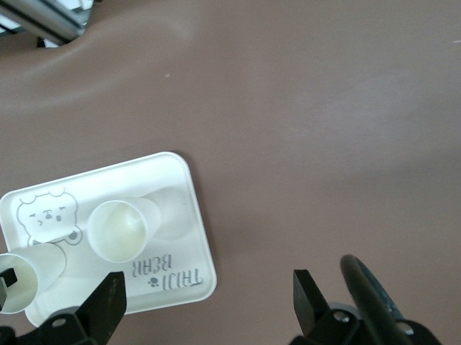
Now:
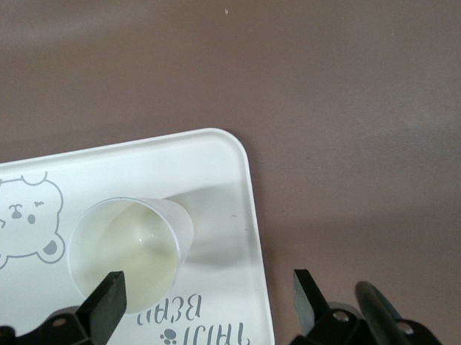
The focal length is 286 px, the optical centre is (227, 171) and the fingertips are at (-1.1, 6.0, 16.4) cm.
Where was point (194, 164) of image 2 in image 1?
[157, 174]
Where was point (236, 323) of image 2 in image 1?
[193, 269]
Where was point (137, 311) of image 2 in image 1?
[131, 268]
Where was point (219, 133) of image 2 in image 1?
[169, 154]
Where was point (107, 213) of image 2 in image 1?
[106, 210]
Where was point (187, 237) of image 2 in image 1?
[156, 219]
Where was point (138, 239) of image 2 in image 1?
[127, 223]
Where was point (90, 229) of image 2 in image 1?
[97, 221]
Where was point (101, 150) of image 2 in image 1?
[97, 171]
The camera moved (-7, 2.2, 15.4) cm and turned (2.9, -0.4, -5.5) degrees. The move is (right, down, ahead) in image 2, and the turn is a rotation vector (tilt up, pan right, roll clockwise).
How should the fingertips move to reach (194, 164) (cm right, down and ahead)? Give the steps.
Same point in image 1: (157, 174)
Lens distortion: small
With the camera's turn undone = (157, 174) rotated by (-2.9, 0.4, 5.5) degrees = (158, 182)
Disparity in x = 158 − 194 = -36 px
Pixels from centre = 158 − 227 = -69 px
Depth = (focal length × move right − pixels from centre × move ahead) ÷ disparity = (286 × (-7) − (-69) × 15.4) ÷ (-36) = (-2002 − (-1062.6)) ÷ (-36) = -939.4 ÷ (-36) = 26.1 cm
Right of the camera = (x − centre x) × depth ÷ focal length = (194 − 227) × 26.1 ÷ 286 = -3.0 cm
Down from the camera = (y − centre y) × depth ÷ focal length = (164 − 171) × 26.1 ÷ 286 = -0.6 cm
From the fingertips = (right, down, depth) − fingertips = (-3.0, -0.6, 26.1) − (-1.1, 6.0, 16.4) = (-1.9, -6.6, 9.7) cm
Would the fingertips close on that exact spot? no
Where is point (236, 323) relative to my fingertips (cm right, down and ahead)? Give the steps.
Same point in image 1: (193, 269)
Lens distortion: small
With the camera's turn undone = (193, 269) rotated by (-2.9, 0.4, 5.5) degrees = (184, 282)
Disparity in x = 184 − 236 = -52 px
Pixels from centre = 184 − 227 = -43 px
Depth = (focal length × move right − pixels from centre × move ahead) ÷ disparity = (286 × (-7) − (-43) × 15.4) ÷ (-52) = (-2002 − (-662.2)) ÷ (-52) = -1339.8 ÷ (-52) = 25.8 cm
Right of the camera ≈ 0.8 cm
Down from the camera ≈ 13.9 cm
From the fingertips = (right, down, depth) − fingertips = (0.8, 13.9, 25.8) − (-1.1, 6.0, 16.4) = (1.9, 7.9, 9.4) cm
Would the fingertips close on that exact spot? no
